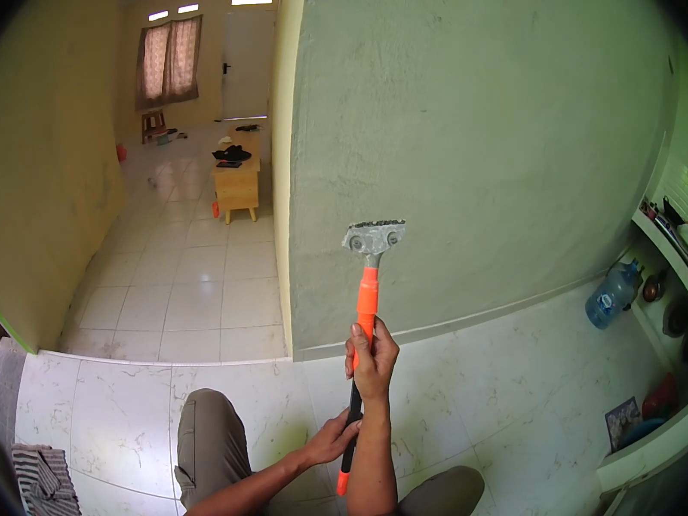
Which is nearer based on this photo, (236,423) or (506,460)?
(236,423)

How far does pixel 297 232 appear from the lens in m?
0.50

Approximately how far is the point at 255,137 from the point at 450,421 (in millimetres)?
2159

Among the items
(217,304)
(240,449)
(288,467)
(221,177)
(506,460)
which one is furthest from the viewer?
(221,177)

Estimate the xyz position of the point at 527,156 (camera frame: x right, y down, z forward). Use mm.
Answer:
(456, -252, 503)

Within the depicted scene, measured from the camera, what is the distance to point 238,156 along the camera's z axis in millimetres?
1501

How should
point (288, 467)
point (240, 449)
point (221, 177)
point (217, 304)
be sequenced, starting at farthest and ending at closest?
point (221, 177) → point (217, 304) → point (240, 449) → point (288, 467)

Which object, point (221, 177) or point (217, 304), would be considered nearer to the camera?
point (217, 304)

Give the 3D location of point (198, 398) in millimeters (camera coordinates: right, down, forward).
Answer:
(-271, 264, 390)

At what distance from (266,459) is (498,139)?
1009 millimetres

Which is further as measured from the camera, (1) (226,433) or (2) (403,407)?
(2) (403,407)

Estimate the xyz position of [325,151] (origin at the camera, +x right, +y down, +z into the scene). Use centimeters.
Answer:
(-3.0, -17.3, 40.6)

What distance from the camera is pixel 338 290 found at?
0.65m

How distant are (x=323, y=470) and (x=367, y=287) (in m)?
0.63

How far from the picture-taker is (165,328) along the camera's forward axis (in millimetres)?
1019

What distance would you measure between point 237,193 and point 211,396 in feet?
4.12

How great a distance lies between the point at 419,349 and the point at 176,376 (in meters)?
0.94

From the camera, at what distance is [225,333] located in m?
1.08

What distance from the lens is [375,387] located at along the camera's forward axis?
357mm

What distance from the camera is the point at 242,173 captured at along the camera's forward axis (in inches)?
54.98

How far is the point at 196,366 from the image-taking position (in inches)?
30.53

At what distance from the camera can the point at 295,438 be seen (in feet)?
2.19

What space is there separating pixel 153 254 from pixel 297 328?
1202mm
